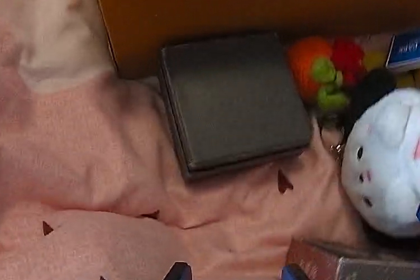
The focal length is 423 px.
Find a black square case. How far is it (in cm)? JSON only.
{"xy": [232, 104], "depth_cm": 20.5}
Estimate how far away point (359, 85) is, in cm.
22.8
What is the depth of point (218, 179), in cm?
22.4
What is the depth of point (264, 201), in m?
0.23
